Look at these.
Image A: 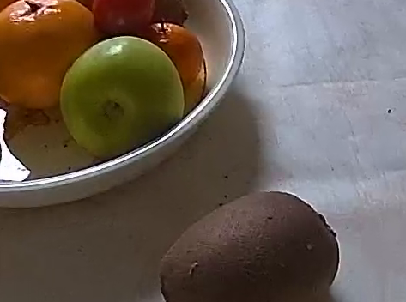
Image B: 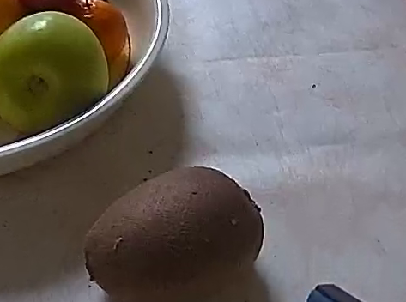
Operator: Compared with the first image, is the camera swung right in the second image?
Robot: yes
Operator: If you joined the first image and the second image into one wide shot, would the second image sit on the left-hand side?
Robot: no
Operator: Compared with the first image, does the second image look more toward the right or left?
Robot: right
